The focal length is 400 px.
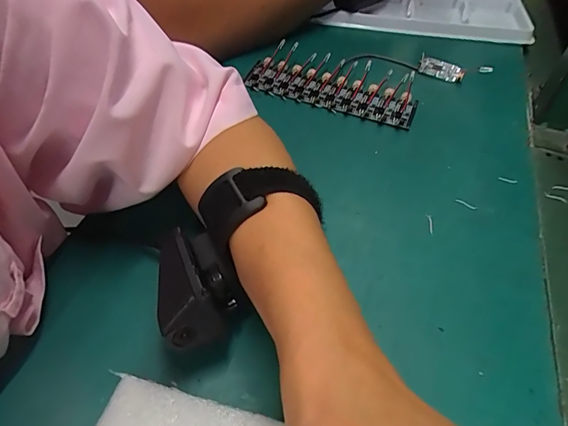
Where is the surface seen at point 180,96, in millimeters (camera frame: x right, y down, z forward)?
(-56, -64, 220)

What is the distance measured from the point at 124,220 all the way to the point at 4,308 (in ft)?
0.320

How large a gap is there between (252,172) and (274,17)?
294 millimetres

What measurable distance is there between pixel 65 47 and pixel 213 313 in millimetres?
139

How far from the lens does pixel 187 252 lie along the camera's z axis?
0.699 ft

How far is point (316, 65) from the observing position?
412 mm

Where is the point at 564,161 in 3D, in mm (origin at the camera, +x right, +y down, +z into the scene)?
(241, -45, 348)

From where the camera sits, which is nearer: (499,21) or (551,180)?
(551,180)

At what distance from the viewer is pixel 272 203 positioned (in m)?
0.181

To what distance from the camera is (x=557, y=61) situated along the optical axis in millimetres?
382

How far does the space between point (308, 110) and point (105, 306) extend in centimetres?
24.0

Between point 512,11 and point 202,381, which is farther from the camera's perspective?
point 512,11

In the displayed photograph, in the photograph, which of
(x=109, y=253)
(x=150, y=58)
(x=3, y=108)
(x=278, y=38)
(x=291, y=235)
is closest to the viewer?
(x=291, y=235)

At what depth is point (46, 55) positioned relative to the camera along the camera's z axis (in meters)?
0.180

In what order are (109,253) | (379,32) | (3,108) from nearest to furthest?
(3,108)
(109,253)
(379,32)

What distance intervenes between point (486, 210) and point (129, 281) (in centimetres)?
25.6

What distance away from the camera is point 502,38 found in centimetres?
46.2

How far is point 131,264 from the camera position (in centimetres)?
26.3

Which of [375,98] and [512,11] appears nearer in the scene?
[375,98]

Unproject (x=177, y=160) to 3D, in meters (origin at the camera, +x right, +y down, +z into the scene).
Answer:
(-0.058, -0.029, 0.221)

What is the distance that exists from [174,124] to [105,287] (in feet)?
0.383

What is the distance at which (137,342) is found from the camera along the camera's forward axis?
231mm

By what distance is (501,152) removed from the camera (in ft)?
1.119
